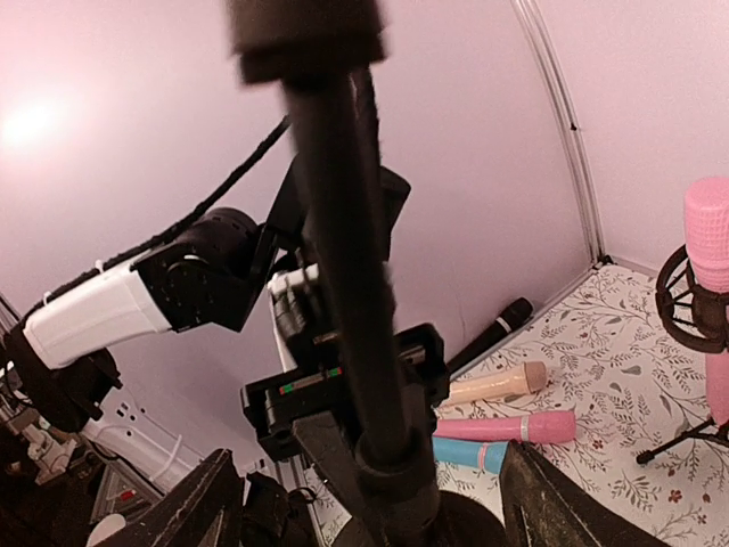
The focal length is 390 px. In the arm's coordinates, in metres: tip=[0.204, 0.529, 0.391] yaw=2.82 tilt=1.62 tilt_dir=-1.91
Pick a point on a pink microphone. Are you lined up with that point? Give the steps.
Pink microphone: pixel (699, 213)
Spot straight below the gripper: (382, 483)
Gap right in the image ≈ 0.182 m
Gap up in the image ≈ 0.083 m
Image right, in the arm's axes = (cos(yaw), sin(yaw)) = (cos(2.82), sin(2.82)) = (-0.949, 0.316)
Image up, in the arm's axes = (-sin(yaw), cos(yaw)) = (-0.316, -0.949)
Move = gap right × image right + gap up × image up = 0.182 × (-0.949, 0.316) + 0.083 × (-0.316, -0.949) = (-0.199, -0.021) m
Target = tip + move = (0.204, 0.529) + (-0.199, -0.021) = (0.005, 0.508) m
Length of the move = √((-0.199)² + (-0.021)²) = 0.200 m
Lined up (within 0.02 m)? 0.200 ≥ 0.02, so no
